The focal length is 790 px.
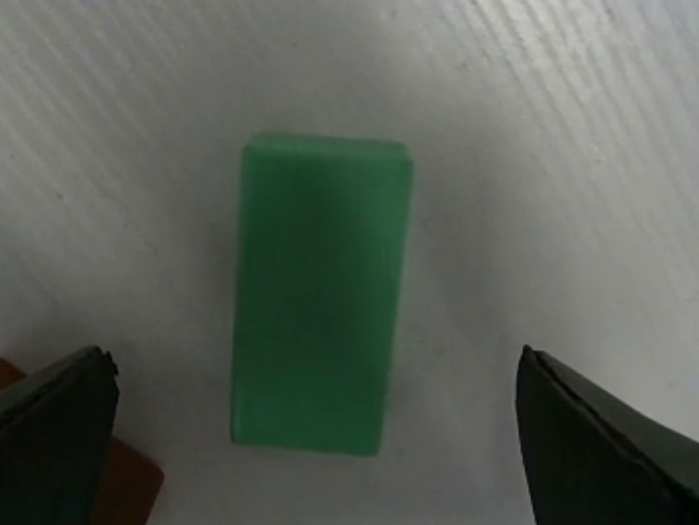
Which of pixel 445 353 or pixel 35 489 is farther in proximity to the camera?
pixel 445 353

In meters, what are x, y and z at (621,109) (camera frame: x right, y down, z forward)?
(0.050, -0.028, 0.144)

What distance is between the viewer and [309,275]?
5.51 inches

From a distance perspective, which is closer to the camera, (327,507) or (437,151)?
(437,151)

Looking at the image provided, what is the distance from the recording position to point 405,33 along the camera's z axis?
0.14 metres

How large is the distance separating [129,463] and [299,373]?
0.153 ft

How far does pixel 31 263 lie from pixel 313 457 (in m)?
0.07

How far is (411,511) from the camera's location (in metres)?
0.17

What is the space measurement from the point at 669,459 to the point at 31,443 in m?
0.08

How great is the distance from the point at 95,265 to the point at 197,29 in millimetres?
50

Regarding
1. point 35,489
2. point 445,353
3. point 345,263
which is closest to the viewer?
point 35,489

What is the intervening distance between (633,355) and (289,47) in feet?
0.30

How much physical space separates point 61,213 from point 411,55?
7.3cm

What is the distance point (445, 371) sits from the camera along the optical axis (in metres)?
0.16

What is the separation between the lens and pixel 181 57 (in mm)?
141

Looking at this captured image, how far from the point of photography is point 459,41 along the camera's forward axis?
14.0 centimetres

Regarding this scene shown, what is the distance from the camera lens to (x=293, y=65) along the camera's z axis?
0.14 metres

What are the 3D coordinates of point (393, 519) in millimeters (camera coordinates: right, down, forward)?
(10, 58, 174)

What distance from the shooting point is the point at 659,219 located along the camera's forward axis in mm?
150

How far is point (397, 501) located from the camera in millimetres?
173

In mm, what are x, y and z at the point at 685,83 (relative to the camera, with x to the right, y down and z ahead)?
(61, -32, 142)

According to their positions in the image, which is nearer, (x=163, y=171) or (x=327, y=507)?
(x=163, y=171)

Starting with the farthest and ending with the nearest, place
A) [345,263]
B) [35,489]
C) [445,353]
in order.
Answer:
[445,353], [345,263], [35,489]
